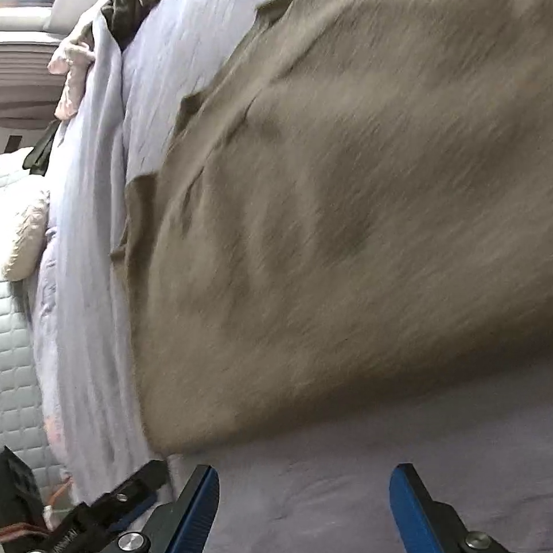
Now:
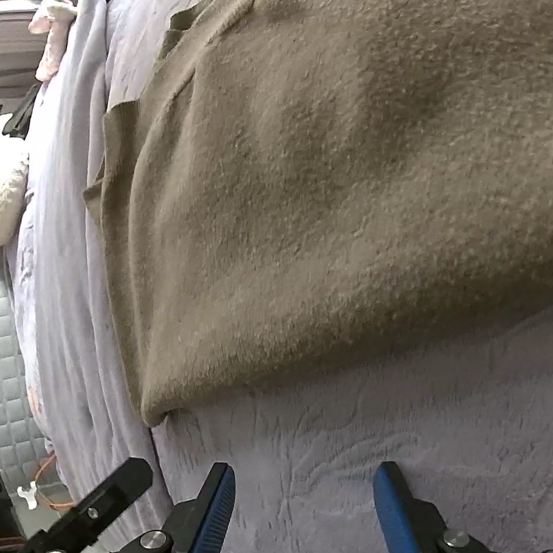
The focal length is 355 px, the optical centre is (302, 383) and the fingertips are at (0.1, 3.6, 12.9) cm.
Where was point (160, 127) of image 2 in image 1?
[174, 214]
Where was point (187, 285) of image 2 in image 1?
[196, 354]
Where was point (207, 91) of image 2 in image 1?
[214, 196]
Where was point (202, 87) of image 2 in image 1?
[206, 187]
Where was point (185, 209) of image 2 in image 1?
[197, 291]
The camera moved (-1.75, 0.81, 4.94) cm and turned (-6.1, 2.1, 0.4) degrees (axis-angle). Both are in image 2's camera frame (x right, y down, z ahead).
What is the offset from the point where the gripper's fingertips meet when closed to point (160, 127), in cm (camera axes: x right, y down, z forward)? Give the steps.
Match in image 1: (174, 214)
Lens distortion: too large to triangulate
Estimated depth ≈ 15.9 cm
Right of the camera ≈ -8.5 cm
Down from the camera ≈ -15.4 cm
From the fingertips = (right, down, depth) - fingertips = (-8.5, -15.4, 15.9) - (0.1, 3.6, 12.9) = (-8.6, -19.0, 3.0) cm
Between the fingers? no
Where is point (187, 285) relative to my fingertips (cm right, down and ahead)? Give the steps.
Match in image 1: (196, 354)
Lens distortion: too large to triangulate
Estimated depth ≈ 16.8 cm
Right of the camera ≈ -5.8 cm
Down from the camera ≈ -5.0 cm
From the fingertips = (right, down, depth) - fingertips = (-5.8, -5.0, 16.8) - (0.1, 3.6, 12.9) = (-5.9, -8.6, 3.9) cm
Between the fingers? no
